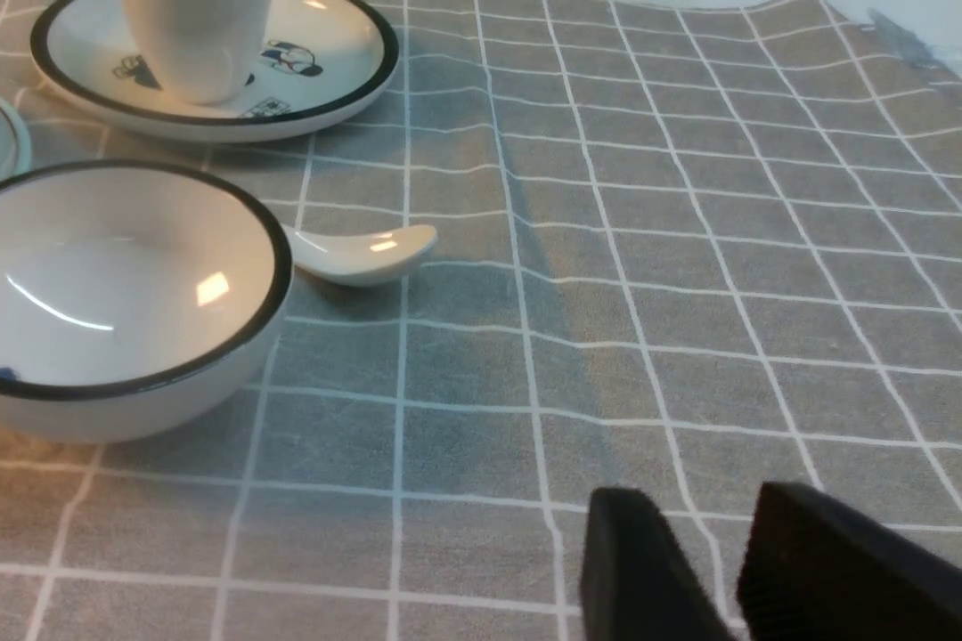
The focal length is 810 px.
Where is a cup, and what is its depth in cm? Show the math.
Position in the image: (199, 36)
Edges: (140, 52), (258, 52)
Apparent size = 258 − 140 = 118 px
Actual size ≈ 5.7 cm
Depth = focal length × actual size ÷ apparent size = 810 × 5.7 ÷ 118 = 39.1 cm
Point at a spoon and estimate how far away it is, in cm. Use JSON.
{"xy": [358, 261], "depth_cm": 31.5}
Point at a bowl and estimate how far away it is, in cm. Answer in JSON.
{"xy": [93, 290], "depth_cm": 27.8}
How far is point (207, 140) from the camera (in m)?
0.373
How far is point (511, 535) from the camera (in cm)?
25.4
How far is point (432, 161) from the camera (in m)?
0.402
